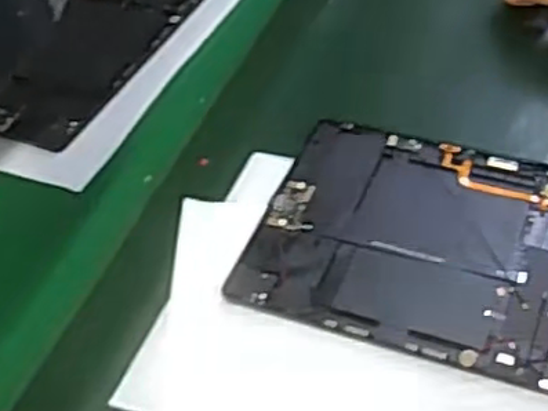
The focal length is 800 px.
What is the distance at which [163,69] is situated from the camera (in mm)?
695

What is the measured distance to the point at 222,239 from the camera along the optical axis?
1.782 ft

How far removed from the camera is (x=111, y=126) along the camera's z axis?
66.9 cm

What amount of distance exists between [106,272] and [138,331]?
0.063 metres

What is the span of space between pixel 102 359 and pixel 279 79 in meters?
0.256

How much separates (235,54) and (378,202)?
0.217 meters

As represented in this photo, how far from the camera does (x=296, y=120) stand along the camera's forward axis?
62.5cm

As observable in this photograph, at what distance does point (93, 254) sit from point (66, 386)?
0.326ft

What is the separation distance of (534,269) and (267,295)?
168 mm

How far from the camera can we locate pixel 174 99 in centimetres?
67.2

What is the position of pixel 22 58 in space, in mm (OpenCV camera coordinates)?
(-203, -126, 717)

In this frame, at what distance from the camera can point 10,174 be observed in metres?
0.651

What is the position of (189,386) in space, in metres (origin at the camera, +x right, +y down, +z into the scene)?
(-0.044, 0.103, 0.497)

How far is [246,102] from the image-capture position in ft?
2.127

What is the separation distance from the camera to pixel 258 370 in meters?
0.494

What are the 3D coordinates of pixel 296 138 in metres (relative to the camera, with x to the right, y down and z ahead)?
(0.019, -0.051, 0.610)

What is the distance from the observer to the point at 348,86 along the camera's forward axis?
0.647 metres
